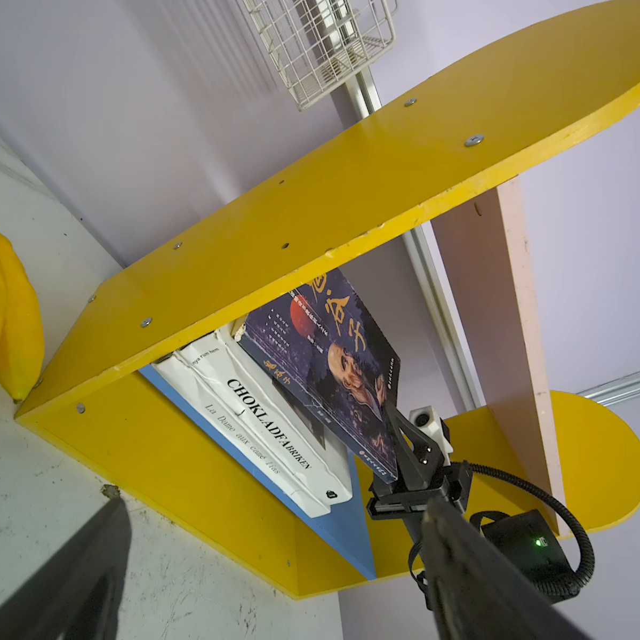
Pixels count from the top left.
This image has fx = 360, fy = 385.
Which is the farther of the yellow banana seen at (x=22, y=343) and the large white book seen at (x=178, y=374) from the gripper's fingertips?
yellow banana
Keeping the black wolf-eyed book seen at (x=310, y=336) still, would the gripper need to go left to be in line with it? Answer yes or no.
No
